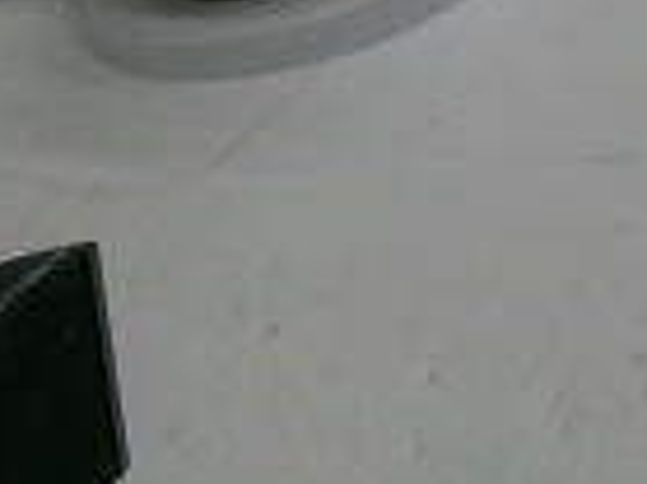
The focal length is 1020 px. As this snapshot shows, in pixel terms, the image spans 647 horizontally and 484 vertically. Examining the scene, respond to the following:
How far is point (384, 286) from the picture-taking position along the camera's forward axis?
0.24m

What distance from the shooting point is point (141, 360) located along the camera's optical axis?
0.24m

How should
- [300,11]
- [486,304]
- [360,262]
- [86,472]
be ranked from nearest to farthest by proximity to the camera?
[86,472], [486,304], [360,262], [300,11]

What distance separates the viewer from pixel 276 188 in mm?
286

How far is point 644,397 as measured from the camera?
7.67 inches

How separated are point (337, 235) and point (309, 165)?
0.118 feet

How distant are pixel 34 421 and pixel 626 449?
131mm

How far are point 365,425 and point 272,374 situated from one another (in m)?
0.03

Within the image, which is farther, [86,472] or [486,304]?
[486,304]

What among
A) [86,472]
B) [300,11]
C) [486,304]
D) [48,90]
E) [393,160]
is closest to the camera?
[86,472]

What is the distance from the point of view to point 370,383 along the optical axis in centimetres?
21.9

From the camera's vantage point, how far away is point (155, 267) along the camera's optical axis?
272 millimetres

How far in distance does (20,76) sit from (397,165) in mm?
170

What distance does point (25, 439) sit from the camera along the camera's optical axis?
85mm

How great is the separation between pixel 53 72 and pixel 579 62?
0.19 metres

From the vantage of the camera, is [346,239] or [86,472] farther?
[346,239]

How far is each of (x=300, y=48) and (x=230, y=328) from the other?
12.3 cm

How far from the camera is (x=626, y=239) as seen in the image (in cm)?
23.2

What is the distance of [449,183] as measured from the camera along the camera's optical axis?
0.27 m

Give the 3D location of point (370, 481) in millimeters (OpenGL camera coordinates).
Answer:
(10, -47, -199)

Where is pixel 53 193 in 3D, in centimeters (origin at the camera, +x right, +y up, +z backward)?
(-7.8, 1.5, -31.5)

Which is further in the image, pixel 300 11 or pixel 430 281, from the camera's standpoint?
pixel 300 11

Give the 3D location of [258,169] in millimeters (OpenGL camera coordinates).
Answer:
(-17, 21, -295)
